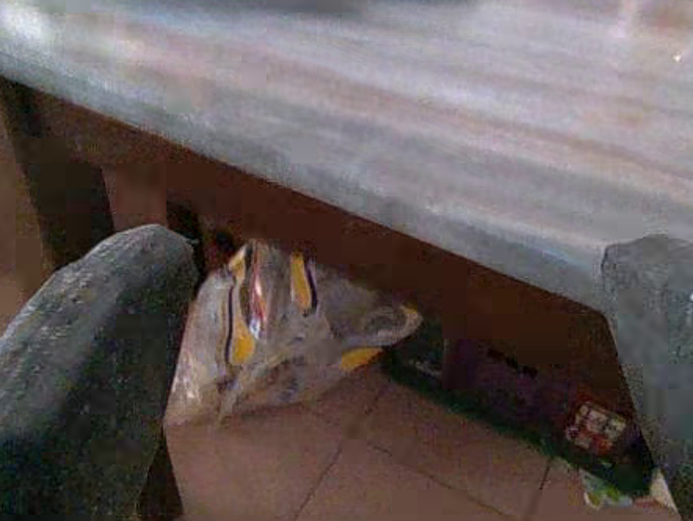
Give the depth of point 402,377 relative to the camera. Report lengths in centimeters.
104.5 cm
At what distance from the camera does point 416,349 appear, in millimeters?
1003 mm
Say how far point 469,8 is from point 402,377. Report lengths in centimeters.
77.2 cm
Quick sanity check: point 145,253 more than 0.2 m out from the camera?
No
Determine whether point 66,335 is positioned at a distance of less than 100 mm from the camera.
Yes
